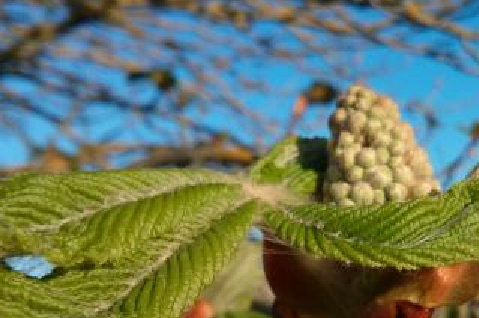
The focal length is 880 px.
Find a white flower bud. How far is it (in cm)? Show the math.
Location: (374, 153)
Edges: (347, 92), (395, 200)
Apparent size = √((395 − 347)² + (200 − 92)²) = 118 px
Actual size ≈ 2.4 cm
Distance = focal length × actual size ÷ apparent size = 880 × 2.4 ÷ 118 = 17.9 cm
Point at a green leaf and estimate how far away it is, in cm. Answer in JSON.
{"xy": [400, 227], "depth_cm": 14.4}
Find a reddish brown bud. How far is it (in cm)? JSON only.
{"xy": [368, 303], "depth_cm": 17.5}
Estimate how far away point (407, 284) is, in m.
0.168
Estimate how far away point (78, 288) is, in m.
0.144
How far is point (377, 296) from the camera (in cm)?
17.3
